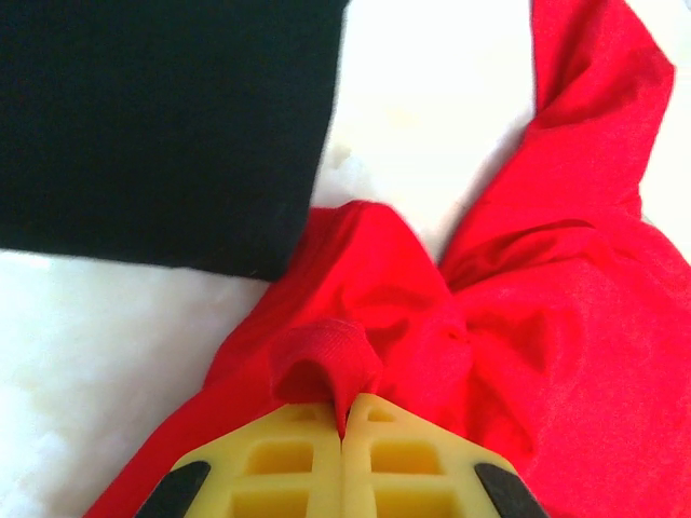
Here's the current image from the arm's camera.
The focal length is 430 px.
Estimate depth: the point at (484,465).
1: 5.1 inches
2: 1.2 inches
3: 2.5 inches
3: 2.5 inches
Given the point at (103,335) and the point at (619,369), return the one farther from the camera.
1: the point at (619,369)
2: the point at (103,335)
1: the point at (619,369)
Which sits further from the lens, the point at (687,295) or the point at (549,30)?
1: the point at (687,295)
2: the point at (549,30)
1: the point at (687,295)
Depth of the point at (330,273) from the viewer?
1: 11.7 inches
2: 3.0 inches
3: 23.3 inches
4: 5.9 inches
4: 5.9 inches
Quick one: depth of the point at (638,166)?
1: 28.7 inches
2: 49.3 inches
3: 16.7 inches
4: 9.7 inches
4: 9.7 inches
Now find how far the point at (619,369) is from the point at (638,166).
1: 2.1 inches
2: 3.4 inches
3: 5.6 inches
3: 5.6 inches
